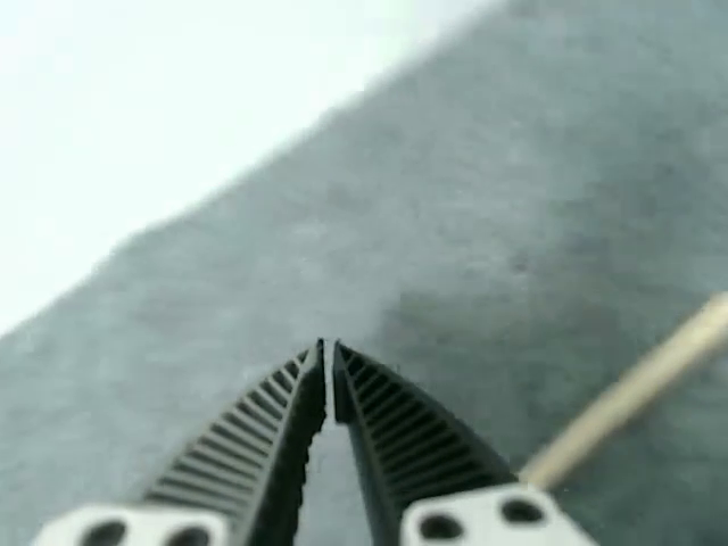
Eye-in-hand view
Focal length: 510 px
[INFO] deeper object, the spot at pixel column 430, row 25 vs the spot at pixel column 30, row 80: the spot at pixel column 30, row 80
[INFO] 3D dist the spot at pixel column 570, row 137 to the spot at pixel column 720, row 165: 42 millimetres
[INFO] farther from viewpoint the spot at pixel column 570, row 137 vs the spot at pixel column 711, row 164: the spot at pixel column 570, row 137
[INFO] camera depth of the spot at pixel column 159, row 320: 212 millimetres
[INFO] est. distance the spot at pixel column 159, row 320 to the spot at pixel column 430, row 25: 161 millimetres
